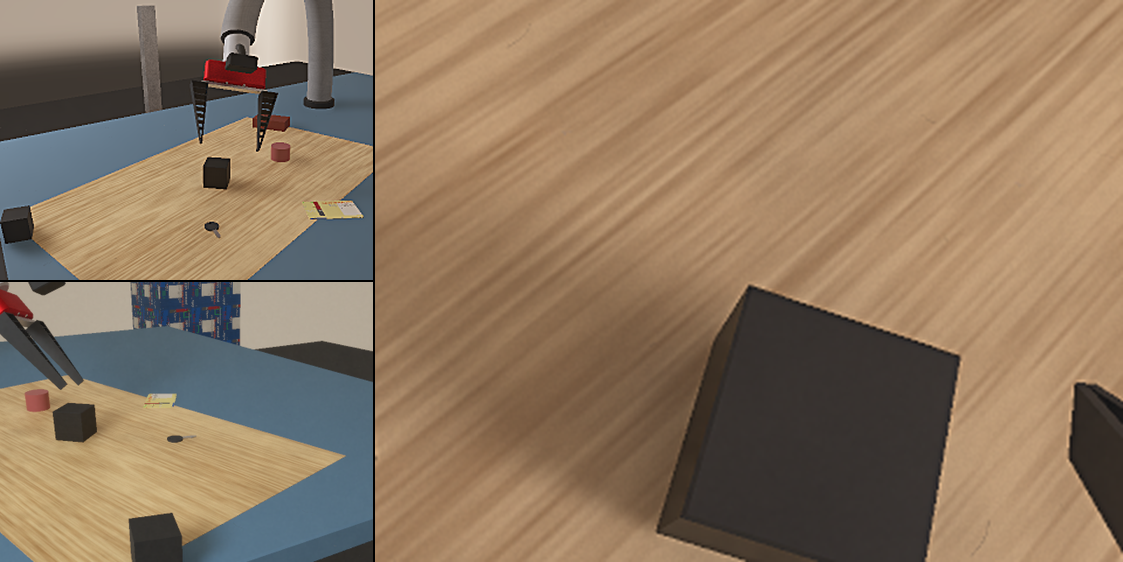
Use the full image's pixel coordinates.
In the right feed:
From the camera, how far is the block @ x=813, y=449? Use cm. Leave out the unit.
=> 16.9
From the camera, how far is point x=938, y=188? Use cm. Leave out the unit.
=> 24.3
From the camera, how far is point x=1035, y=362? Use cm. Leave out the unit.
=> 23.3
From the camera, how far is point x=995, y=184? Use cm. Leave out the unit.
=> 24.7
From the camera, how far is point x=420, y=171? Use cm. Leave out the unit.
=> 21.7
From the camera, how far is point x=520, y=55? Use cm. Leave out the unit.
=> 23.1
